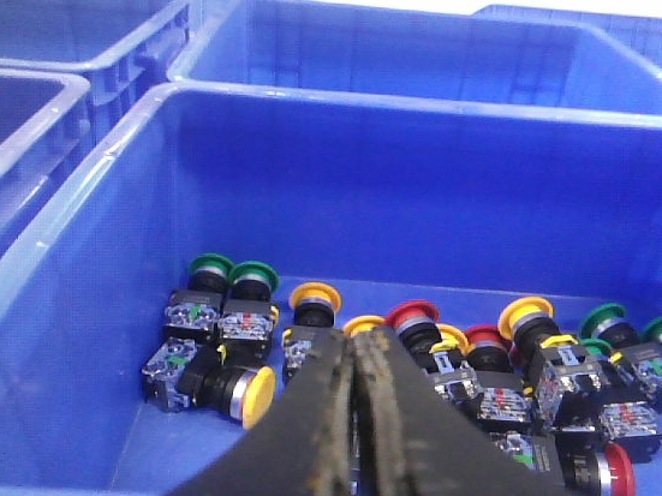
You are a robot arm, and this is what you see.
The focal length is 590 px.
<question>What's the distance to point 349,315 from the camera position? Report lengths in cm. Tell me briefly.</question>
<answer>Looking through the camera, point 349,315 is about 46.6 centimeters away.</answer>
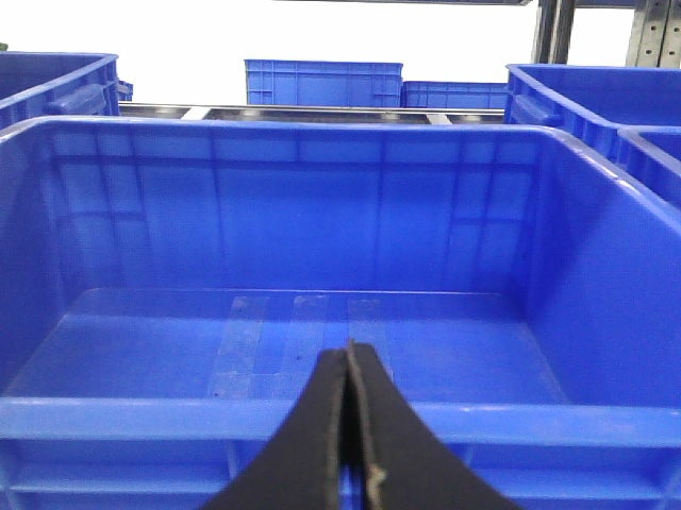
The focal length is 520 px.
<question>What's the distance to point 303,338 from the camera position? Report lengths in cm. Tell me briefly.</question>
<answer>Looking through the camera, point 303,338 is about 42.1 centimeters away.</answer>
